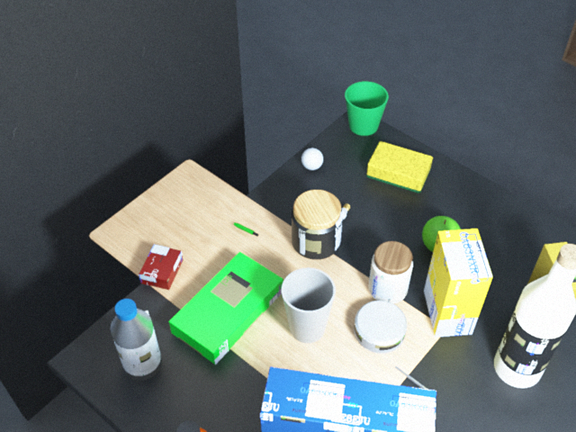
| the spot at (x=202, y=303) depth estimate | 1.22 m. |
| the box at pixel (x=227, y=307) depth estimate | 1.22 m. |
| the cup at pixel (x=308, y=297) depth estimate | 1.22 m. |
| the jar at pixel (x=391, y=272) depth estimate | 1.20 m. |
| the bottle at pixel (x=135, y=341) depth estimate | 1.09 m. |
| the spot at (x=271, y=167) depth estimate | 2.45 m. |
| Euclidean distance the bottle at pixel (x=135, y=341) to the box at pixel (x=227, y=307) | 0.18 m. |
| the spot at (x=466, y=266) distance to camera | 1.11 m. |
